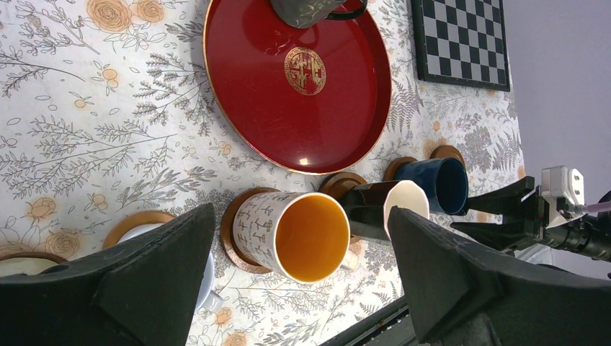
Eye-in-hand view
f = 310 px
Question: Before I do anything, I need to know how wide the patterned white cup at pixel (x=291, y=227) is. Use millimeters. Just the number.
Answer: 81

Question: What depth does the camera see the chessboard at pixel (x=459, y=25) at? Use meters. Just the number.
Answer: 0.626

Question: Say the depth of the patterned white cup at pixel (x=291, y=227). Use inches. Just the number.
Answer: 15.1

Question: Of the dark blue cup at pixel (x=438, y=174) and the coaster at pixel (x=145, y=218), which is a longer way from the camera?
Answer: dark blue cup

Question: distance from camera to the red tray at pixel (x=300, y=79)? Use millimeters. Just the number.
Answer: 441

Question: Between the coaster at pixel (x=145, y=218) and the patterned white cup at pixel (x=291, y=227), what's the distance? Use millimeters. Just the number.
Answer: 164

